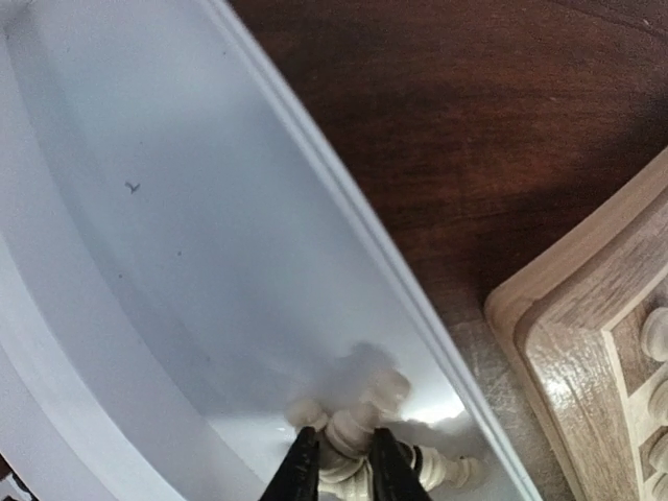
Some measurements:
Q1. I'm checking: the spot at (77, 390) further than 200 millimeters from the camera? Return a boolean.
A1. False

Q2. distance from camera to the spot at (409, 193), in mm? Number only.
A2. 98

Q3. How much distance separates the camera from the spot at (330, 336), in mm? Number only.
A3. 101

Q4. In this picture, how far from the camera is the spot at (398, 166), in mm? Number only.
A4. 96

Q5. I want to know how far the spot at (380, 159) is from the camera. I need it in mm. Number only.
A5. 96

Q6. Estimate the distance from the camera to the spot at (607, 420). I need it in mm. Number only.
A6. 84

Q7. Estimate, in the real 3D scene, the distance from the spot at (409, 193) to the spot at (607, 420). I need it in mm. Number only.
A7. 99

